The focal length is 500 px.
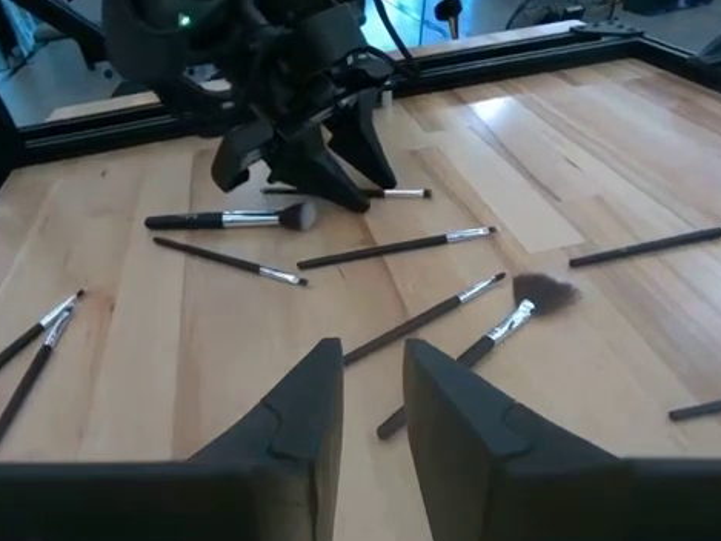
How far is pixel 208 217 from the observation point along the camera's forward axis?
387 millimetres

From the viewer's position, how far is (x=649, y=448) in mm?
225

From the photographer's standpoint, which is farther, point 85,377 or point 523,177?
point 523,177

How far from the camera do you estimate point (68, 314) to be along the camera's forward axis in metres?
0.32

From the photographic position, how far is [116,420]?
0.829 feet

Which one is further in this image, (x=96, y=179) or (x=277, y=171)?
(x=96, y=179)

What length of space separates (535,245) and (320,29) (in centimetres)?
20.2

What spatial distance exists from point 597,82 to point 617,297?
1.165 ft

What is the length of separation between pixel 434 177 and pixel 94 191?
0.31m

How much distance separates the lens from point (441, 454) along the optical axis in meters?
0.08

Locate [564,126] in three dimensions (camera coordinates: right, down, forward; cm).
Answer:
(19.1, -13.5, 48.1)

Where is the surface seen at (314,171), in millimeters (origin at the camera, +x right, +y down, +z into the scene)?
(-35, -74, 374)

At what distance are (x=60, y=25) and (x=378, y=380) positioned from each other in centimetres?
46.9

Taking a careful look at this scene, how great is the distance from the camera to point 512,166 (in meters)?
0.43

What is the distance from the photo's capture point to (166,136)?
1.744ft

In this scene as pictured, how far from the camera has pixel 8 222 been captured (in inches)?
16.68

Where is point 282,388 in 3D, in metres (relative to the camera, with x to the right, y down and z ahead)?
(-0.012, 0.019, 0.078)

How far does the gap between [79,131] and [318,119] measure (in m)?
0.33

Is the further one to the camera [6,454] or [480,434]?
[6,454]

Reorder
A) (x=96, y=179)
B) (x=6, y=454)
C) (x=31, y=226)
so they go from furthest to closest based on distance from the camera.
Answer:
(x=96, y=179), (x=31, y=226), (x=6, y=454)

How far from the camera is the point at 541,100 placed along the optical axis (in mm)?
533

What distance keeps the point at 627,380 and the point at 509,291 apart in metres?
0.08

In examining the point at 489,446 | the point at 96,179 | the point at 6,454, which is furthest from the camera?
the point at 96,179
